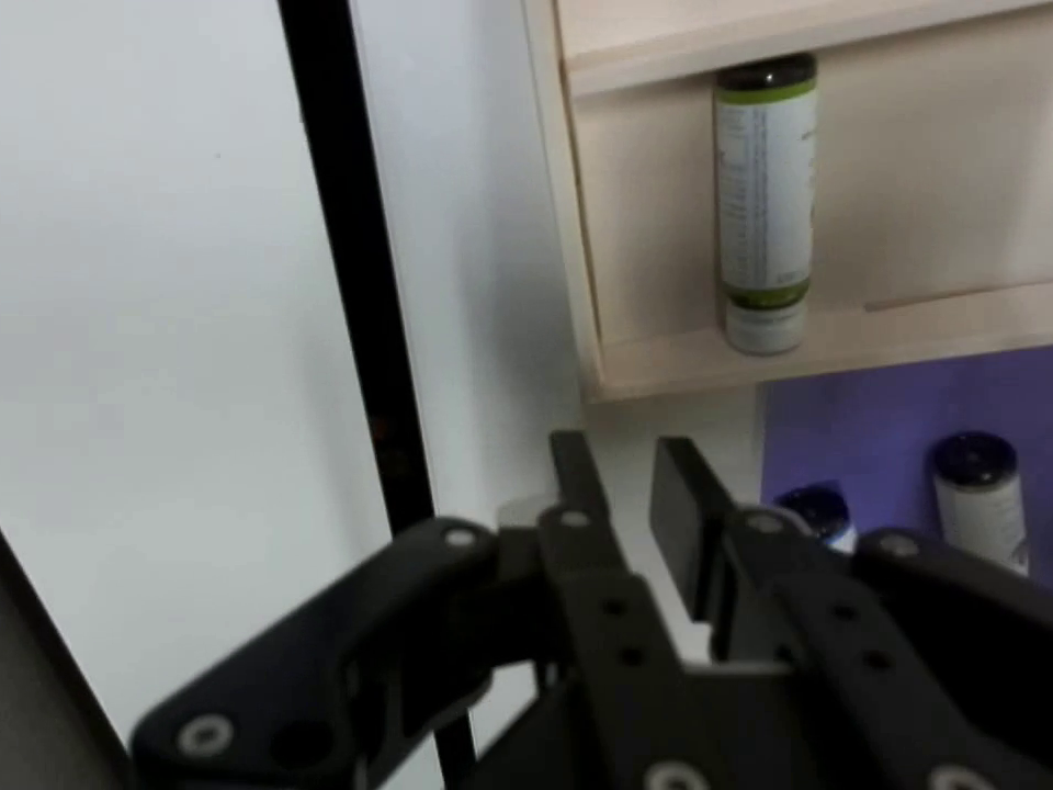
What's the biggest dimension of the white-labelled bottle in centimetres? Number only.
8.2
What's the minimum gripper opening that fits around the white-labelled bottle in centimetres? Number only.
2.6
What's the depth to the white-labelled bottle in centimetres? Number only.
21.7
